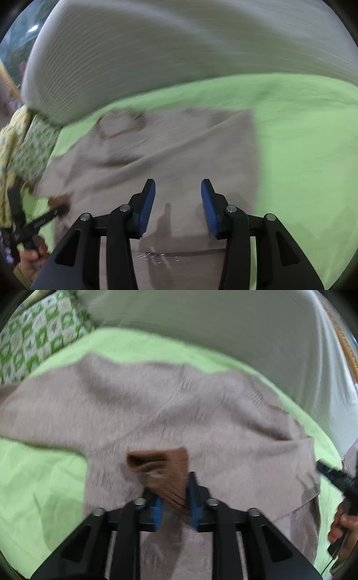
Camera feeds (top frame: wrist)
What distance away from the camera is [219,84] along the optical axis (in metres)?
0.235

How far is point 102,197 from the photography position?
0.650 ft

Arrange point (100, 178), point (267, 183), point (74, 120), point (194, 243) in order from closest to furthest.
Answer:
point (194, 243)
point (267, 183)
point (100, 178)
point (74, 120)

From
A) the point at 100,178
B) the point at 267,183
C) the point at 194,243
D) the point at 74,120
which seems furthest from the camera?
the point at 74,120

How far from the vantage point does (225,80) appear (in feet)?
0.756

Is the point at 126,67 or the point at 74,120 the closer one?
the point at 126,67

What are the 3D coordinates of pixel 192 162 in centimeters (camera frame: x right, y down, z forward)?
(1.9, 2.1, 19.4)

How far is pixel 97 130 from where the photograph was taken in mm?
283

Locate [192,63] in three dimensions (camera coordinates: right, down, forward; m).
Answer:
(0.025, -0.153, 0.215)

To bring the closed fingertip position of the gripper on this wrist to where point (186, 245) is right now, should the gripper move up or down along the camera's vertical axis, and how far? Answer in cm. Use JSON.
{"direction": "down", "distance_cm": 8.2}

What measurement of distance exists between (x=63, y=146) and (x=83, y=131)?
0.451 ft

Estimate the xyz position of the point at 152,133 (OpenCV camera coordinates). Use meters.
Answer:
(-0.044, -0.025, 0.239)

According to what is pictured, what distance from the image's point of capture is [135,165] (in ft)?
0.692

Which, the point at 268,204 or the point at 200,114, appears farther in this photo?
the point at 200,114

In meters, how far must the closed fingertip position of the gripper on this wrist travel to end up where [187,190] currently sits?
0.052

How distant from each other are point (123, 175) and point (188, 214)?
4.70 inches

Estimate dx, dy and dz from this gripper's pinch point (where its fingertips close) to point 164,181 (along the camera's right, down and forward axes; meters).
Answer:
(-0.021, 0.011, 0.061)

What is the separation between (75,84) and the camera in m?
0.256

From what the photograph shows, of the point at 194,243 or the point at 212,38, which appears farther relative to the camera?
the point at 212,38

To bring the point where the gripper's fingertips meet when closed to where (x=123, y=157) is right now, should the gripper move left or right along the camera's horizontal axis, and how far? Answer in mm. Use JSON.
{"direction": "left", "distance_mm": 98}

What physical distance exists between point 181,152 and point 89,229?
0.164 m

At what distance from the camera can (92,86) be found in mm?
268

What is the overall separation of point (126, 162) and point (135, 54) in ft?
0.649

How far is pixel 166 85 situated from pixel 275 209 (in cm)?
29.4

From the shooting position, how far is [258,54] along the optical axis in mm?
172

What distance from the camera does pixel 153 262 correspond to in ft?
0.452

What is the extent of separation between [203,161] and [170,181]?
0.173 feet
